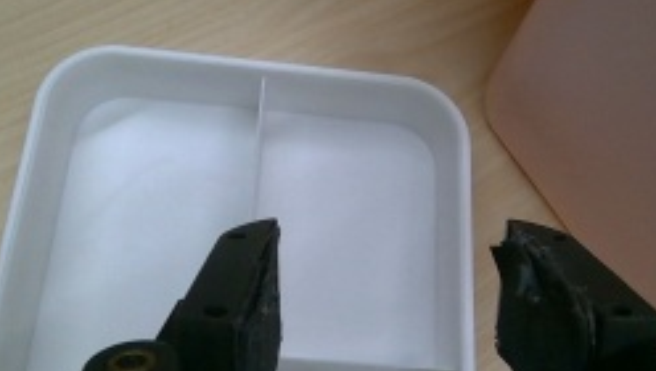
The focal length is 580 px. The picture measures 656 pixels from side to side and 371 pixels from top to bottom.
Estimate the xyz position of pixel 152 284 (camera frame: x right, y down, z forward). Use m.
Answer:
(-0.065, 0.037, 0.214)

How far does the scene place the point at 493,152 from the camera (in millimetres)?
249

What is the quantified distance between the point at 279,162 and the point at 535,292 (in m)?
0.160

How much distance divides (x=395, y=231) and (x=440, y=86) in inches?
2.86

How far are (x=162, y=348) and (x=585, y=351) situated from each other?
0.181ft

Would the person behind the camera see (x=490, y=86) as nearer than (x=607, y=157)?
No

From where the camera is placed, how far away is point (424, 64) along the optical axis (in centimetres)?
26.3

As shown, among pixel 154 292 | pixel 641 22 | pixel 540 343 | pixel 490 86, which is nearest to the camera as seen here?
pixel 540 343

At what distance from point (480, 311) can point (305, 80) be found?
4.47 inches

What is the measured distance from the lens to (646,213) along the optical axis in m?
0.187

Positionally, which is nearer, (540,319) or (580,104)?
(540,319)

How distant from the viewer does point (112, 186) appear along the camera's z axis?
227 mm

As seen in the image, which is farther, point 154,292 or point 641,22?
point 154,292

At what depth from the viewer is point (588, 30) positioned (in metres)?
0.175

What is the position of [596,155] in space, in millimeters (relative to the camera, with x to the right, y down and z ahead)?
(93, -10, 197)

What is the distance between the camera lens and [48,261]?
21.3 cm

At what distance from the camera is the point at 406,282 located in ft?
0.731

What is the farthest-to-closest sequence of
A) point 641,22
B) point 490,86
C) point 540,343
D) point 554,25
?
point 490,86, point 554,25, point 641,22, point 540,343

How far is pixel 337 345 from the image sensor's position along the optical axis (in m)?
0.211

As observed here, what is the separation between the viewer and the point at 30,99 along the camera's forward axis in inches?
9.41

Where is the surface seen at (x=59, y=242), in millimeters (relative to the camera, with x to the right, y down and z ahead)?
(-101, 22, 217)

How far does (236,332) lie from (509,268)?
0.170 feet

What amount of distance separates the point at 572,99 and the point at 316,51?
11.4 centimetres
